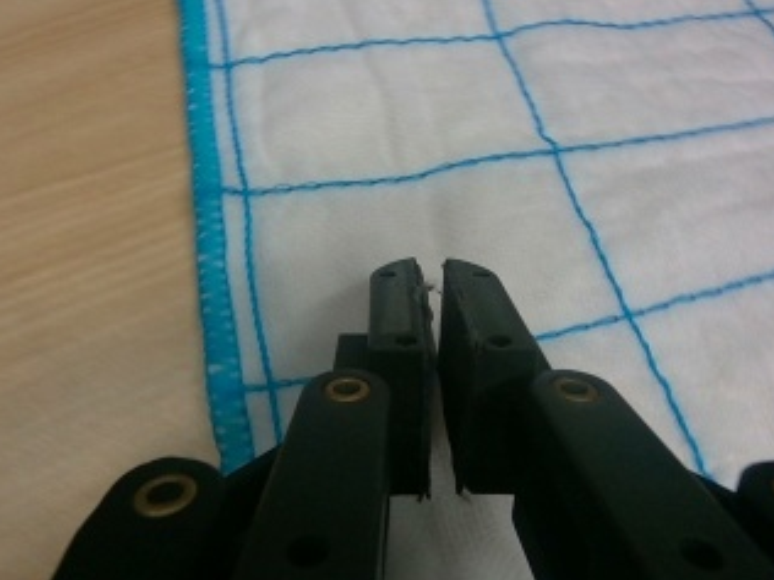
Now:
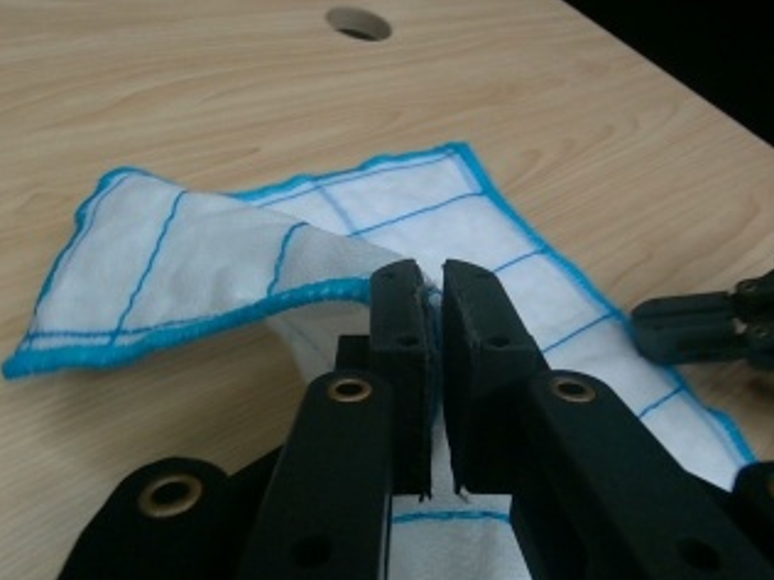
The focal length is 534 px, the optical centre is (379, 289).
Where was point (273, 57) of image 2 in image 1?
out of view
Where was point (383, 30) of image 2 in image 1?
out of view
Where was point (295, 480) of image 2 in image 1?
on the gripper
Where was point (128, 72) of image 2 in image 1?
out of view
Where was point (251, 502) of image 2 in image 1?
on the gripper
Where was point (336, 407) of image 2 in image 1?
on the gripper
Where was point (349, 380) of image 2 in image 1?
on the gripper
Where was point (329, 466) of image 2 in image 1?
on the gripper
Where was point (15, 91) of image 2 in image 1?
out of view
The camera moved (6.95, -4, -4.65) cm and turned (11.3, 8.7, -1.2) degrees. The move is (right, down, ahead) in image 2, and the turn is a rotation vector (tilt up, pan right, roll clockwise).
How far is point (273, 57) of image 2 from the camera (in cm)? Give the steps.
In image 1: out of view, so can't triangulate
Estimated depth ≈ 33.7 cm
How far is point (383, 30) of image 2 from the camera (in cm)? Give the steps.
In image 1: out of view, so can't triangulate
Estimated depth ≈ 40.5 cm
